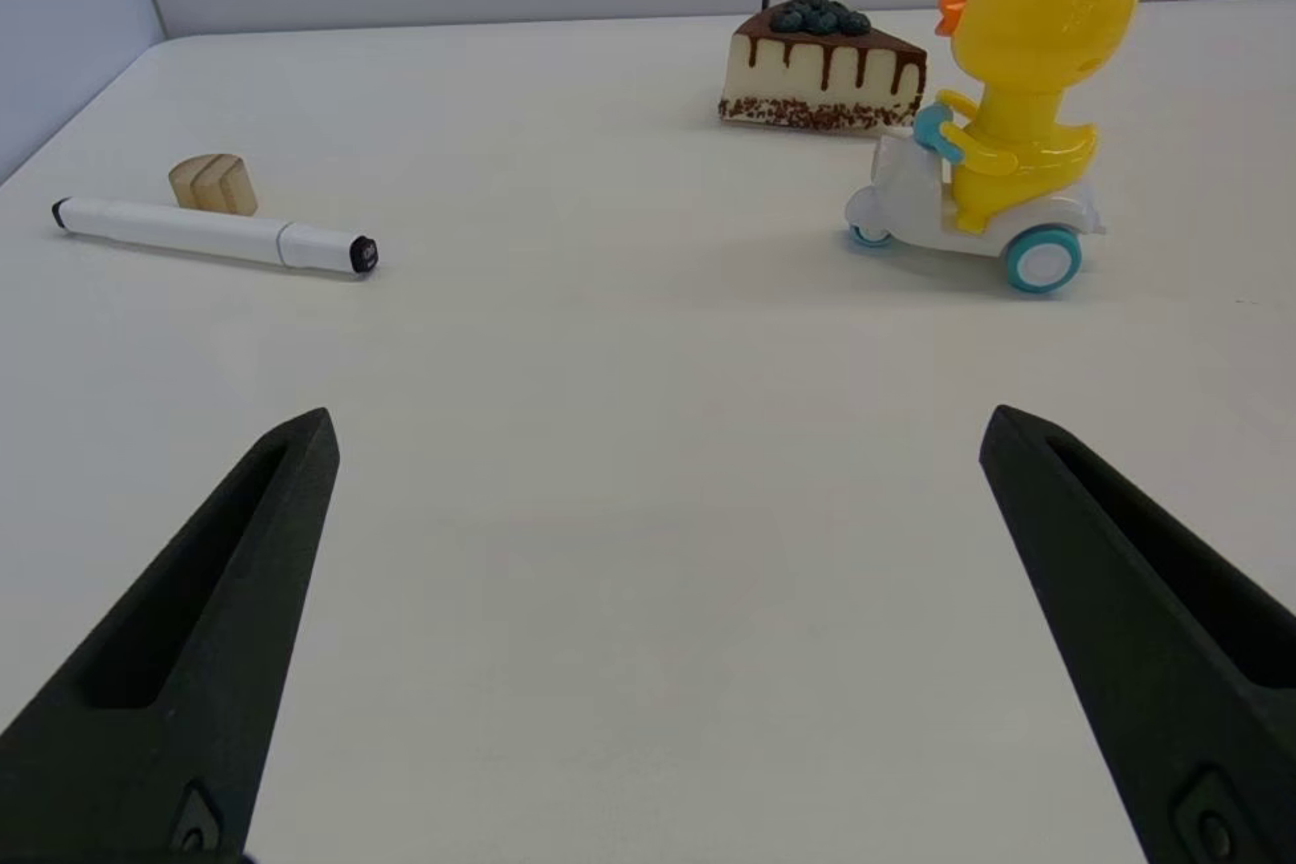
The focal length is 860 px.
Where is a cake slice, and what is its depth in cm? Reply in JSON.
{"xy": [826, 74], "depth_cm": 40.6}
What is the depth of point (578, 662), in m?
0.209
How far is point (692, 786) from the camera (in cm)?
18.4
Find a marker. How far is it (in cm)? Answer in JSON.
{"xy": [290, 244], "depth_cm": 34.4}
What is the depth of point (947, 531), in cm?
23.6
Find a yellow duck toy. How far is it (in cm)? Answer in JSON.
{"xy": [1039, 32], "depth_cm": 26.7}
